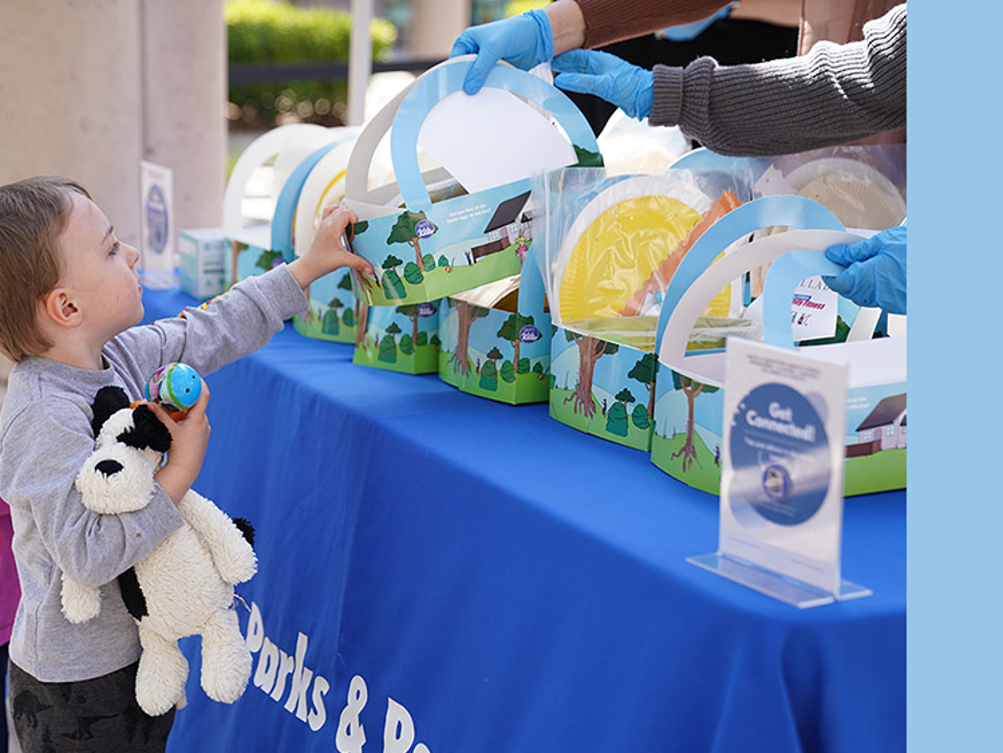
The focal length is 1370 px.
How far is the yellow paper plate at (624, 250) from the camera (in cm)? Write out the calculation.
Edges: (665, 176), (565, 324)
Real span: about 21.9 cm
Apparent span = sqrt((665 - 565)^2 + (324 - 176)^2) = 179 px
Distance = focal length * real span / apparent span = 1370 * 21.9 / 179 = 167.6 cm
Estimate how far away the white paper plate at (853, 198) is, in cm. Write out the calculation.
Edges: (808, 161), (899, 224)
Real span: about 14.7 cm
Apparent span = sqrt((899 - 808)^2 + (224 - 161)^2) = 111 px
Distance = focal length * real span / apparent span = 1370 * 14.7 / 111 = 181.4 cm
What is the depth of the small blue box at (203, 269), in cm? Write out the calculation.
Edges: (203, 228), (203, 300)
Real span: about 13.1 cm
Apparent span = 300 - 228 = 72 px
Distance = focal length * real span / apparent span = 1370 * 13.1 / 72 = 249.3 cm
